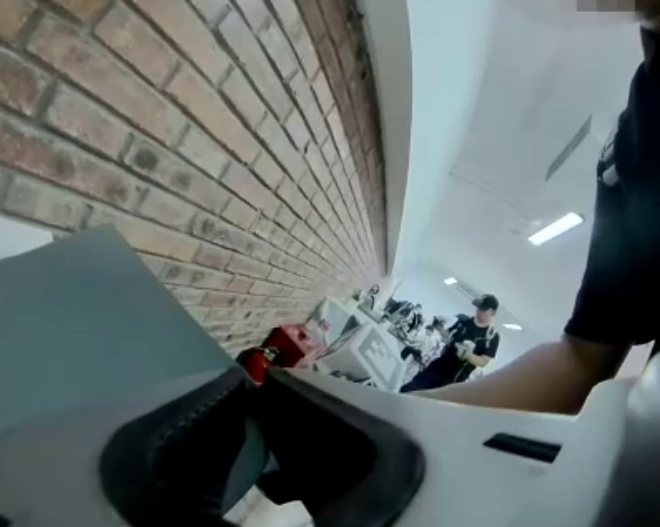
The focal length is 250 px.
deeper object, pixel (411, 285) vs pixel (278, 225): Pixel (411, 285)
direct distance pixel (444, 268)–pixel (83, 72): 535 centimeters
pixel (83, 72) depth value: 14 centimeters
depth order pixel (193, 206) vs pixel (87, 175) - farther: Pixel (193, 206)
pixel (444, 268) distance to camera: 489 centimeters
